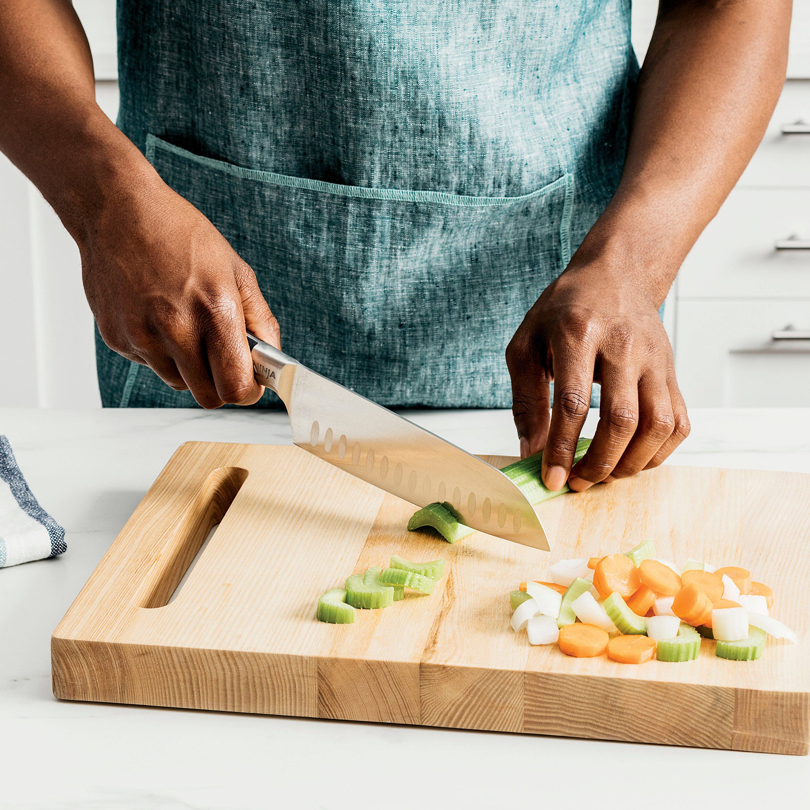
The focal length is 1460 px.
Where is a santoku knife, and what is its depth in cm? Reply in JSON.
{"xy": [393, 450], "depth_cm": 92.9}
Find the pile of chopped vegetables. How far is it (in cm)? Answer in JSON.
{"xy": [645, 608], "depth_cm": 81.0}
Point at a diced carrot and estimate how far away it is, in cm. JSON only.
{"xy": [583, 641], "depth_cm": 77.4}
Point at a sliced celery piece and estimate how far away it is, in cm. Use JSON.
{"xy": [533, 477], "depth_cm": 95.7}
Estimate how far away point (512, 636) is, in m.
0.797
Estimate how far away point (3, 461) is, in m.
0.993
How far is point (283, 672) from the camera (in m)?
0.779
